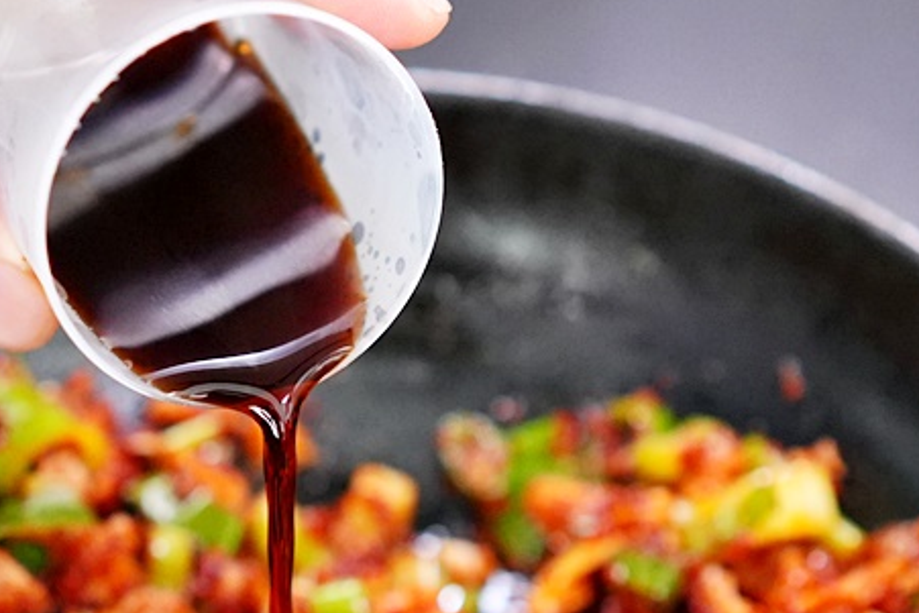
Q1. Give the true size of the chopped green onion at column 781, row 508 along its longest axis.
A1. 1.9 cm

Q2. Any idea how wide the chopped green onion at column 781, row 508 is?
A2. 1.1 cm

Q3. The plastic measuring cup at column 119, row 21 — depth?
[a] 25.4 cm [b] 15.6 cm
A3. a

